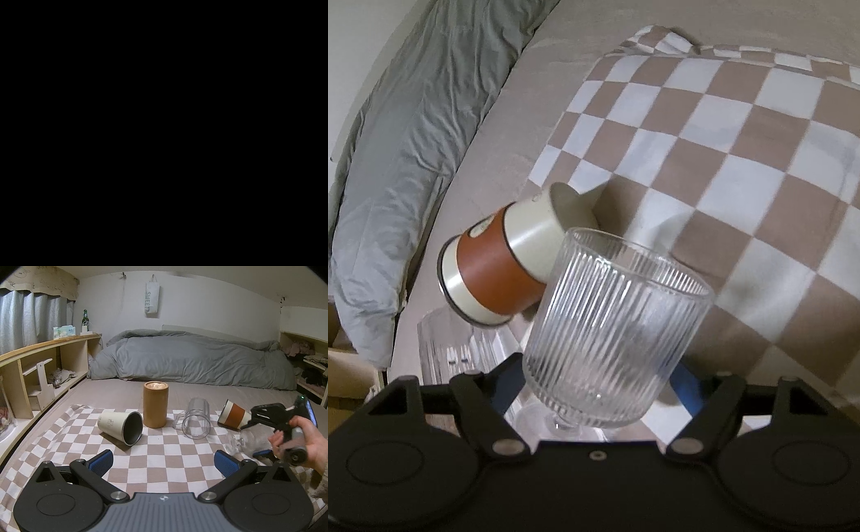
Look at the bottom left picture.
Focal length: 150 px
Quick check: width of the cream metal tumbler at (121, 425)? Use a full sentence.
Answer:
Width-wise, the cream metal tumbler at (121, 425) comes in at 6.5 cm.
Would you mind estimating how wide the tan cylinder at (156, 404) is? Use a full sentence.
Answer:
From the image, the width of the tan cylinder at (156, 404) is estimated at 6.7 cm.
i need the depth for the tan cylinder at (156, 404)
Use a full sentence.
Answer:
The camera sees the tan cylinder at (156, 404) at a depth of 40.2 cm.
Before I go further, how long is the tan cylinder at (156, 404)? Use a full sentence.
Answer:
End to end, the tan cylinder at (156, 404) spans about 13.2 cm.
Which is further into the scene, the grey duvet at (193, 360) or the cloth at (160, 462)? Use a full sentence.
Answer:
As for the grey duvet at (193, 360) and the cloth at (160, 462), the farther away is the grey duvet.
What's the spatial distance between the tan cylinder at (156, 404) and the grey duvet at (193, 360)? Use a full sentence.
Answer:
The real-world distance between the tan cylinder at (156, 404) and the grey duvet at (193, 360) is approximately 74.9 cm.
